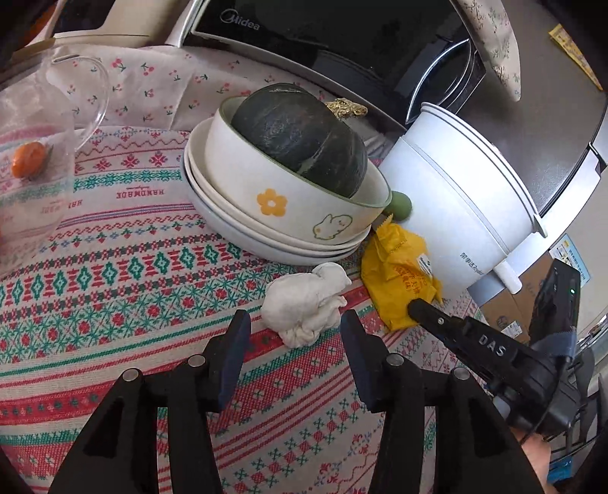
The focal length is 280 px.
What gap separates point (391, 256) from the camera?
0.19 m

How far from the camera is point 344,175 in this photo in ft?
0.42

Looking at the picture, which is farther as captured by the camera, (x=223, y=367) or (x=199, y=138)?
(x=199, y=138)

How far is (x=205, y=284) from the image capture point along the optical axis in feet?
0.45

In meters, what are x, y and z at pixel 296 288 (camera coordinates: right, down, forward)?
(0.000, 0.015, 0.114)

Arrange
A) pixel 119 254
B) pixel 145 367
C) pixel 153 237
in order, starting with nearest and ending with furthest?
pixel 145 367 → pixel 119 254 → pixel 153 237

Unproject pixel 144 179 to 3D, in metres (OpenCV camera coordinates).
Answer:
(-0.129, -0.066, 0.161)

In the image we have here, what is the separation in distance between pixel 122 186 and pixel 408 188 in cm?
27.3

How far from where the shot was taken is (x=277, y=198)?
0.12 meters

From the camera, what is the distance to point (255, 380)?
0.12 m

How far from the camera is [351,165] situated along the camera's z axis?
0.428ft

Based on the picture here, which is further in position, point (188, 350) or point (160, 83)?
point (160, 83)

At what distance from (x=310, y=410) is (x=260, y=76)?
318mm

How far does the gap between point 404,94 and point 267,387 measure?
403 millimetres

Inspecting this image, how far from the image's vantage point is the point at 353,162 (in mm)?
131

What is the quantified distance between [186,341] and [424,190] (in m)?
0.24

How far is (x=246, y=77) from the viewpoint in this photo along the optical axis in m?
0.20

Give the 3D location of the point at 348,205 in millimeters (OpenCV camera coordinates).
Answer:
(28, -29, 126)

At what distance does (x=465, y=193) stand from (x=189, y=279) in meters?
0.25

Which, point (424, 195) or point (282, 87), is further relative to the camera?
point (424, 195)

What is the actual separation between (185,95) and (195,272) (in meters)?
0.20

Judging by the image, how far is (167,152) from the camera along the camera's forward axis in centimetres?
19.0

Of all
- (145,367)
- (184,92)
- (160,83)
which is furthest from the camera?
(184,92)
